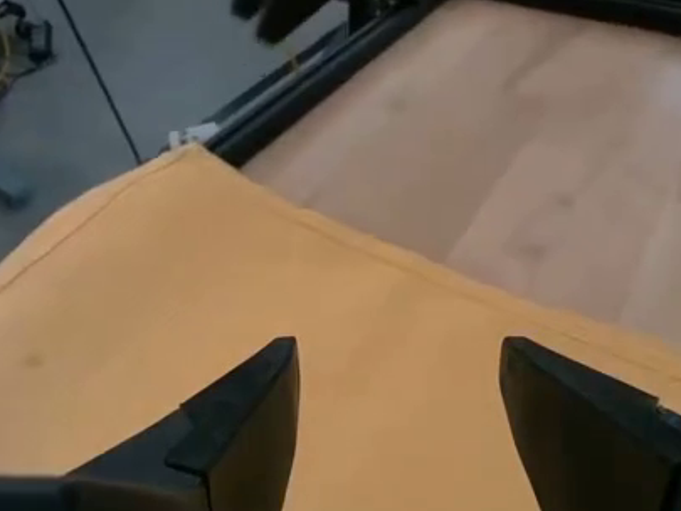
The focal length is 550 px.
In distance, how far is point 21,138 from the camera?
1988 mm

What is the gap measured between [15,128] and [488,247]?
7.250 ft

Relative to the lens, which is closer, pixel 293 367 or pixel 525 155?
pixel 293 367

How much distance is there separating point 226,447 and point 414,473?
17.4 centimetres

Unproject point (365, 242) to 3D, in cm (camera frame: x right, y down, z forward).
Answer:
(1.4, -0.7, 31.3)

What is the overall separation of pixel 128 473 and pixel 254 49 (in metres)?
2.512

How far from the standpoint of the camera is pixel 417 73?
445mm

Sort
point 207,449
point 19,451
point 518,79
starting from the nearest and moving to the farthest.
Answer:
1. point 207,449
2. point 19,451
3. point 518,79

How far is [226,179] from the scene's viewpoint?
1.146 feet

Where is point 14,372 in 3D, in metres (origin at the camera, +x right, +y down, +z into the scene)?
(-0.159, 0.057, 0.264)

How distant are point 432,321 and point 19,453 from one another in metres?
0.197

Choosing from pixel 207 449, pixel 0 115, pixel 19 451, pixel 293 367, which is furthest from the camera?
pixel 0 115

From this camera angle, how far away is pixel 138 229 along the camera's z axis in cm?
31.8

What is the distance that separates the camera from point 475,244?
307 mm

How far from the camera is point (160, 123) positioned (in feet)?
6.591

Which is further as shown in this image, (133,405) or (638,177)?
(638,177)

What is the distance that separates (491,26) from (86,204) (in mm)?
380

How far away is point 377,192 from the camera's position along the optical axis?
1.128 ft

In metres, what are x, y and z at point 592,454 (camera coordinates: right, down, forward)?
(0.035, 0.027, 0.072)

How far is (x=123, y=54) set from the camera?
2.400 metres

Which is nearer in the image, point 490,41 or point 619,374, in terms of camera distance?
point 619,374

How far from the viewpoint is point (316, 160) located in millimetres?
370

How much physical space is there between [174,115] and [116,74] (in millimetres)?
452
